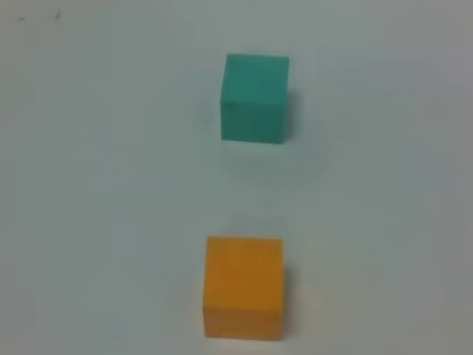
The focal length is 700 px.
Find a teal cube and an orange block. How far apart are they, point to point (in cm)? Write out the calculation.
Teal cube: pixel (255, 82), depth ≈ 43.7 cm
Orange block: pixel (244, 275), depth ≈ 35.7 cm
Difference across the image ≈ 10.9 cm
Depth difference = 43.7 - 35.7 = 8.0 cm
Distance = √(difference across the image² + depth difference²) = √(10.9² + 8.0²) = 13.5 cm
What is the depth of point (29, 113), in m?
0.480
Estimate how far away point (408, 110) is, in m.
0.469
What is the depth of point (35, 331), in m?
0.382
